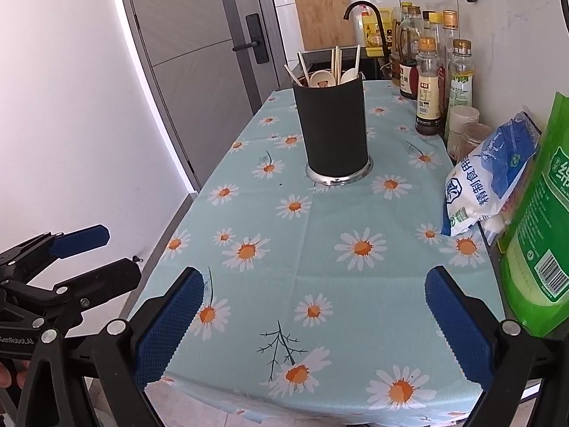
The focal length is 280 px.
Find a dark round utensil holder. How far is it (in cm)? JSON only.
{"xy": [332, 114], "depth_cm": 38.5}
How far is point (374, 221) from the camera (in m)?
0.377
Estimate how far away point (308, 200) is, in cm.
43.4
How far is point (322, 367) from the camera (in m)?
0.233
